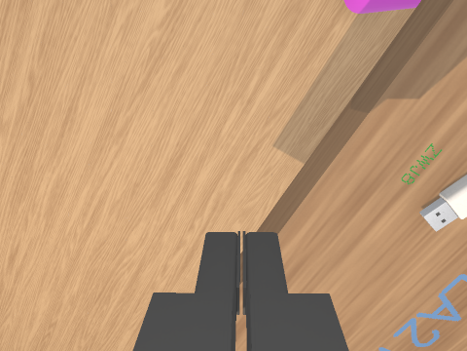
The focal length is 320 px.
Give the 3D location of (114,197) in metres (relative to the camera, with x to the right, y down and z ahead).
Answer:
(-0.352, 0.065, 0.948)

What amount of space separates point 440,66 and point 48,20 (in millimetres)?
869

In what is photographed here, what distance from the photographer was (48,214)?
0.975 m

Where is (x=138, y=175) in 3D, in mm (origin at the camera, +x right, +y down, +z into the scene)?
(-271, -1, 916)

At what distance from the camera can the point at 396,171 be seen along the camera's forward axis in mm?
145

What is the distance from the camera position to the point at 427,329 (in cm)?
18.9

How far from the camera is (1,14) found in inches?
29.44

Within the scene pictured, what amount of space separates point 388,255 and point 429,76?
0.091 m

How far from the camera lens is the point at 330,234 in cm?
16.1

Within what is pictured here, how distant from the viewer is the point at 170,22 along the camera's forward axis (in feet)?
2.453

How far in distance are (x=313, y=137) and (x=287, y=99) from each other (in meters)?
0.132

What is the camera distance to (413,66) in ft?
0.413

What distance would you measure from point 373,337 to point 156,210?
0.834 meters

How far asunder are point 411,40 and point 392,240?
0.095 meters

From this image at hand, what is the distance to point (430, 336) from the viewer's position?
192 millimetres

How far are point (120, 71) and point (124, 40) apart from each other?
0.246 ft

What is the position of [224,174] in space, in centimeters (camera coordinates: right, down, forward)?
(-2.3, -0.4, 91.0)

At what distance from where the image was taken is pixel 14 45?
2.542 feet
